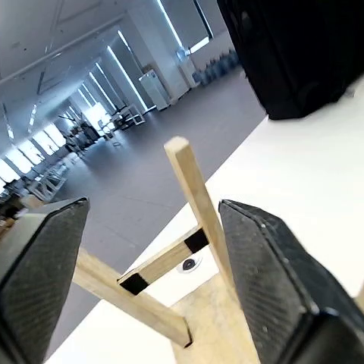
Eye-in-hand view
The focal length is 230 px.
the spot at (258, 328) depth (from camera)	7.0 centimetres
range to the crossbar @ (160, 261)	24.3 centimetres
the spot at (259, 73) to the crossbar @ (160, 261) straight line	59.7 centimetres
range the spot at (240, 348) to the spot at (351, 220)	22.2 centimetres
